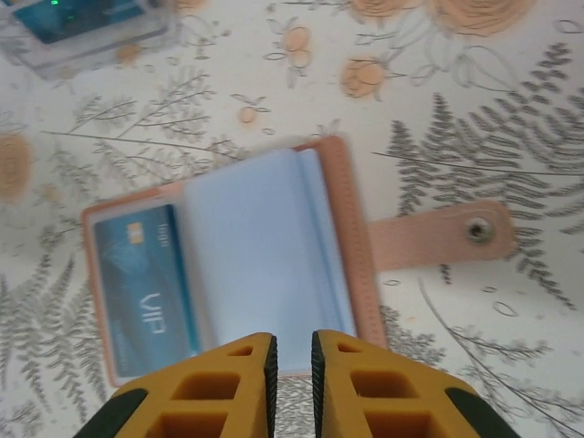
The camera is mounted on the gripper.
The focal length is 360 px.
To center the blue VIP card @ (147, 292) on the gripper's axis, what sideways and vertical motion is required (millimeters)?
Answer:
Left 78 mm and down 47 mm.
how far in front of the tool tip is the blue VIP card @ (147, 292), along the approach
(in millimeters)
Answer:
Approximately 84 mm.
